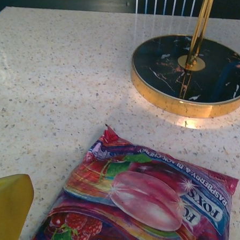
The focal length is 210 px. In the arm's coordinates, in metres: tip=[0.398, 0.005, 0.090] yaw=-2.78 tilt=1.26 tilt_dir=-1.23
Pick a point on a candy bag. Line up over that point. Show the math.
Candy bag: pixel (149, 197)
Going straight down, the gripper lands at: (131, 222)
Gap right in the image ≈ 0.011 m
Gap up in the image ≈ 0.016 m
Image right, in the arm's axes = (cos(yaw), sin(yaw)) = (cos(-2.78), sin(-2.78)) = (-0.935, -0.354)
Image up, in the arm's axes = (-sin(yaw), cos(yaw)) = (0.354, -0.935)
Move = gap right · image right + gap up · image up = 0.011 · (-0.935, -0.354) + 0.016 · (0.354, -0.935) = (-0.005, -0.019) m
Target = tip + move = (0.398, 0.005) + (-0.005, -0.019) = (0.393, -0.014) m
Distance to move = √((-0.005)² + (-0.019)²) = 0.01965 m
Lined up before the move (within 0.02 m)? 0.01965 < 0.02, so yes
